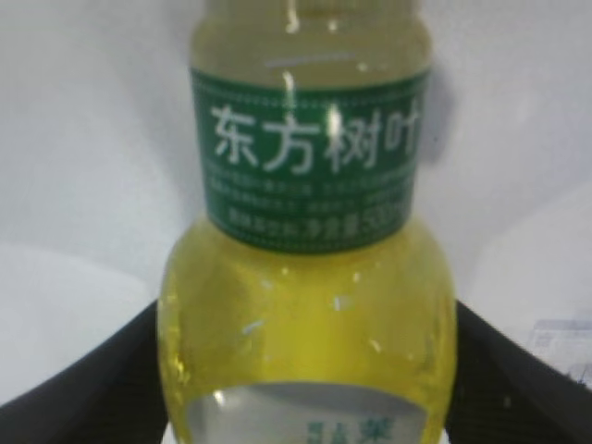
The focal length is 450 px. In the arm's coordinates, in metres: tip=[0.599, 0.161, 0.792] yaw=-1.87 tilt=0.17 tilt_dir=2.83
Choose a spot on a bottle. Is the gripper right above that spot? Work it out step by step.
Bottle: pixel (317, 67)
Where the gripper would land: (304, 267)
Error right in the picture ~ 0.003 m
Error up in the picture ~ 0.063 m
Picture right, in the arm's axes = (cos(yaw), sin(yaw)) = (cos(-1.87), sin(-1.87)) = (-0.295, -0.956)
Picture up, in the arm's axes = (-sin(yaw), cos(yaw)) = (0.956, -0.295)
Move = error right * picture right + error up * picture up = 0.003 * (-0.295, -0.956) + 0.063 * (0.956, -0.295) = (0.059, -0.021) m
Target = tip + move = (0.599, 0.161) + (0.059, -0.021) = (0.658, 0.140) m
Length of the move = sqrt(0.059**2 + (-0.021)**2) = 0.063 m
Lined up (within 0.02 m)? 0.063 >= 0.02, so no
